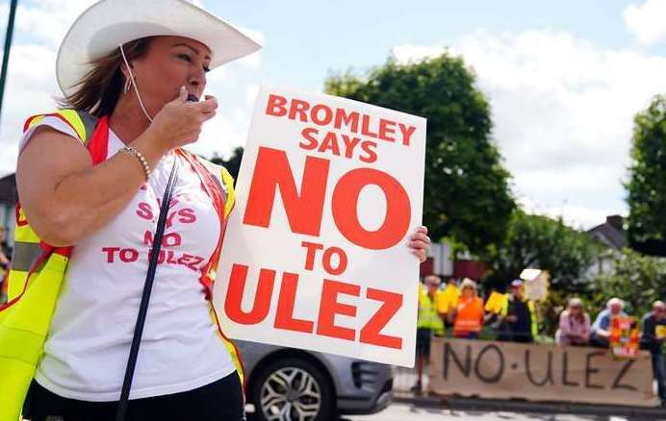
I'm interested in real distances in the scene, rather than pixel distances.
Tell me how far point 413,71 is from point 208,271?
3561cm

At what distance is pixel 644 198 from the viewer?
126 feet

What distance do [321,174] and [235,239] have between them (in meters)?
0.36

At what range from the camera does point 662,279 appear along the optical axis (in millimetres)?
28641

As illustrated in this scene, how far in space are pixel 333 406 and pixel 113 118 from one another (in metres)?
6.62

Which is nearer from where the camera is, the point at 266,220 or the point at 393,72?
the point at 266,220

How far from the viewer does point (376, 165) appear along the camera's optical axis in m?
2.72

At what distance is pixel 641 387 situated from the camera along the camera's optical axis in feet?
43.6

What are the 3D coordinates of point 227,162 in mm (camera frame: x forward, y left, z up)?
(45062, 5735, 2592)

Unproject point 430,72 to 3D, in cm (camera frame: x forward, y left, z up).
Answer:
(3681, -434, 614)

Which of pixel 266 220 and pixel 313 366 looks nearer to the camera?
pixel 266 220

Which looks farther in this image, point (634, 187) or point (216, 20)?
point (634, 187)

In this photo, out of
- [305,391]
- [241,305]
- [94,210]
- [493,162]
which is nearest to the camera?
[94,210]

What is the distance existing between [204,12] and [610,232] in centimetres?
6915

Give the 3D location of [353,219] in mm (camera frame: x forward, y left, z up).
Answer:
(2633, -66, -29)

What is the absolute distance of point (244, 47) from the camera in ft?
7.55

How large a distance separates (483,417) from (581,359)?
2.61 meters

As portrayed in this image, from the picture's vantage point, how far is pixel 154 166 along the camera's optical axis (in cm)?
193

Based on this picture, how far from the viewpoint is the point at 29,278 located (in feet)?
6.37

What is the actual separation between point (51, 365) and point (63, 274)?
212mm

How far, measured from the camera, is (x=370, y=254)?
2.60 metres

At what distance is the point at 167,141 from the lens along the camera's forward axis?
1.93 meters

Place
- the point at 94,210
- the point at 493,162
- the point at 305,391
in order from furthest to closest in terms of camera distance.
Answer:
1. the point at 493,162
2. the point at 305,391
3. the point at 94,210
